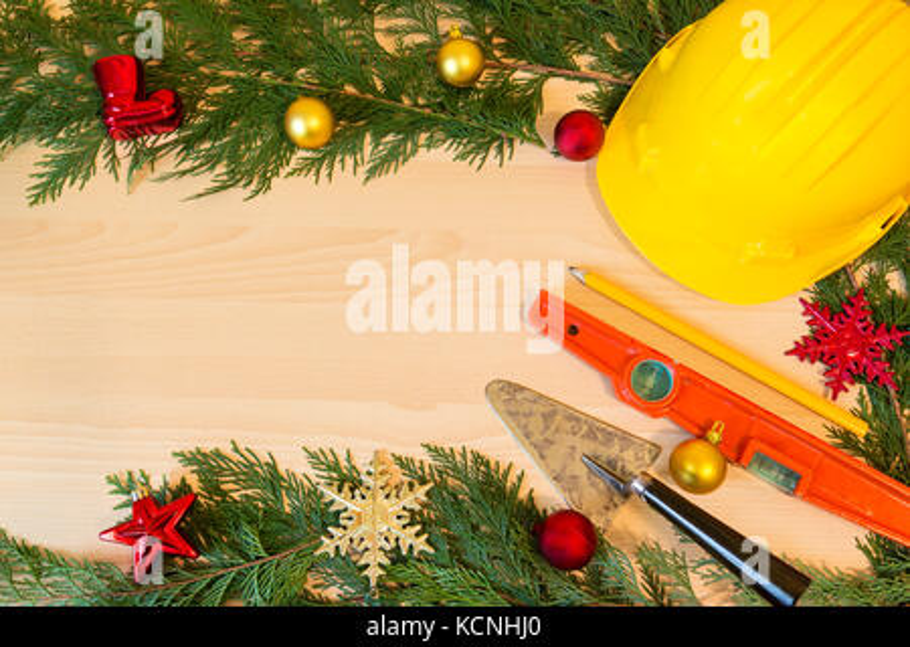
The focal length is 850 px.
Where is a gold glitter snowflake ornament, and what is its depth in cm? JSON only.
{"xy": [375, 518], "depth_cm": 45.2}
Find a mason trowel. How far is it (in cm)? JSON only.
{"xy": [625, 474], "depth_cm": 46.3}
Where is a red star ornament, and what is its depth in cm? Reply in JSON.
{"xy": [154, 526], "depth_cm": 44.8}
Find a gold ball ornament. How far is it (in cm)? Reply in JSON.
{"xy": [698, 464], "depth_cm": 44.2}
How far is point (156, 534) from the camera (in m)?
0.448
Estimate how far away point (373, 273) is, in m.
0.487
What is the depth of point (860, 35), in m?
0.408
